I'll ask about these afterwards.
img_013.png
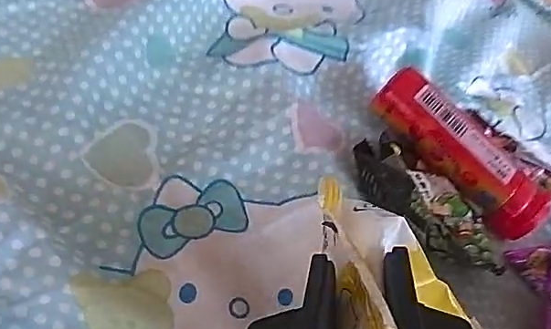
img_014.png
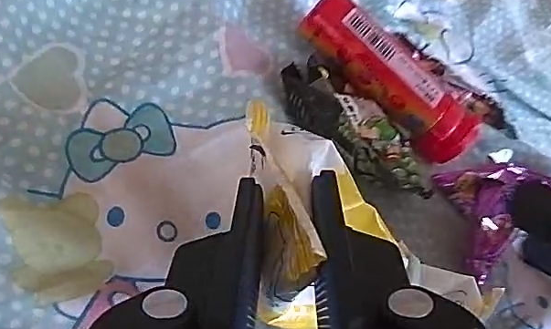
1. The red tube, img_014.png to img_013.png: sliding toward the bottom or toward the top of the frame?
toward the bottom
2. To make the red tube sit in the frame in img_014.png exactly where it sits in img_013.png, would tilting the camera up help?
yes
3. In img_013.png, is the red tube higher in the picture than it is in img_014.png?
no
